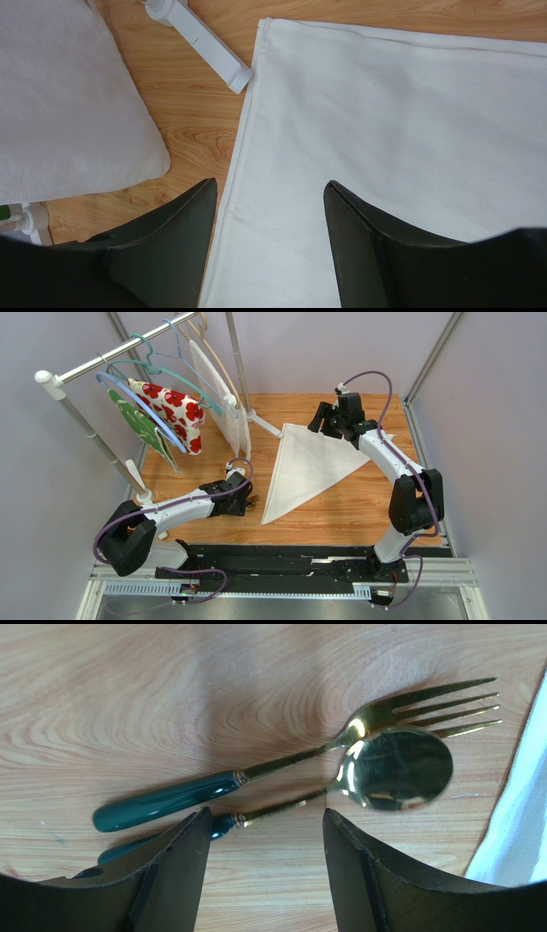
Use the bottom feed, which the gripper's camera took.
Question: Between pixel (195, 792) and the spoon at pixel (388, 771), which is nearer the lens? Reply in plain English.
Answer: I'd say the spoon at pixel (388, 771).

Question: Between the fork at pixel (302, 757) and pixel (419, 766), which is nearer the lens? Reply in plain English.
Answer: I'd say pixel (419, 766).

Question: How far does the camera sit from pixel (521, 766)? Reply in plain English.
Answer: 14.2 centimetres or so.

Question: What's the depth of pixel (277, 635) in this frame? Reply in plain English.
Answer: 12.9 centimetres, roughly.

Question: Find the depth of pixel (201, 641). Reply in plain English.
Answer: Around 13.1 centimetres.

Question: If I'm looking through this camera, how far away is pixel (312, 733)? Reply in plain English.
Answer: The camera is 14.3 centimetres from pixel (312, 733).

